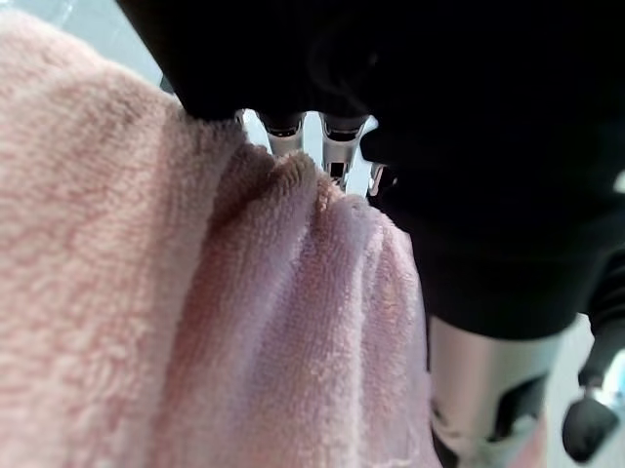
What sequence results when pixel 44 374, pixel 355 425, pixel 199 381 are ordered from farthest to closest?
pixel 355 425
pixel 199 381
pixel 44 374

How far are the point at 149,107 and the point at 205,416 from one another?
0.303 feet

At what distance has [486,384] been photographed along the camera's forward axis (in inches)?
3.14

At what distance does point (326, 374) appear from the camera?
108 mm

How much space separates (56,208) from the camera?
0.07 meters

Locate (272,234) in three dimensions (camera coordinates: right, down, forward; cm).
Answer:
(-1.6, -0.6, 10.5)

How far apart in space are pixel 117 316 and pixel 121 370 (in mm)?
12

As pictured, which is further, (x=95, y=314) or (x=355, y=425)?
(x=355, y=425)

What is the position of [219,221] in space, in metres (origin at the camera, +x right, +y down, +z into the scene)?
(-0.032, -0.010, 0.099)

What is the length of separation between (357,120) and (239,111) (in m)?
0.04

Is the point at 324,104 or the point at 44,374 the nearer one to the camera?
the point at 44,374

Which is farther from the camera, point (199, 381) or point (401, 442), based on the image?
point (401, 442)

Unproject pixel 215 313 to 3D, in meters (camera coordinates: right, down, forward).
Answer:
(-0.031, 0.018, 0.090)

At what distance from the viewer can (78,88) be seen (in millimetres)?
85

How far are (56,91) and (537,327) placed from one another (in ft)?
0.45

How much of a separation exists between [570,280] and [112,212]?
0.347ft

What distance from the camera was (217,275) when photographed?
9.4 cm

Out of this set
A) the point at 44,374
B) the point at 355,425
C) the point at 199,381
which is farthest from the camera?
the point at 355,425

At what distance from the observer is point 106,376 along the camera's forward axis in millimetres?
66

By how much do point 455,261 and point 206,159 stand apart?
0.07m

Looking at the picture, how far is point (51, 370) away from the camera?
0.204 ft

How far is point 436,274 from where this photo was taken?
0.238 feet

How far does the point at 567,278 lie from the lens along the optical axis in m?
0.06
